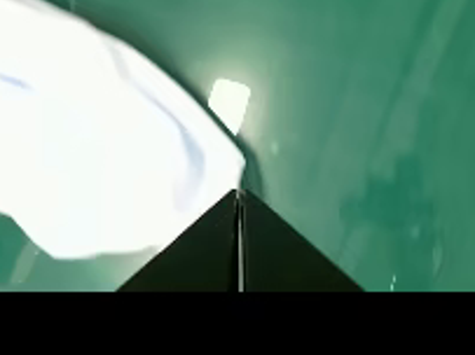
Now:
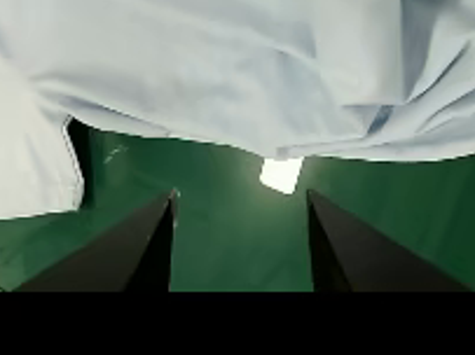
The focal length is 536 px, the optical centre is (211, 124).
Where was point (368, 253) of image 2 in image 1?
on the gripper
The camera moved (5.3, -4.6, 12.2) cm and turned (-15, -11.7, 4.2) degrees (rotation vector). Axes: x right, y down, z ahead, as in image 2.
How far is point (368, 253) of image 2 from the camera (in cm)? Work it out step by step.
Same point in image 1: it moves with the camera, so can't triangulate
Estimated depth ≈ 11.9 cm
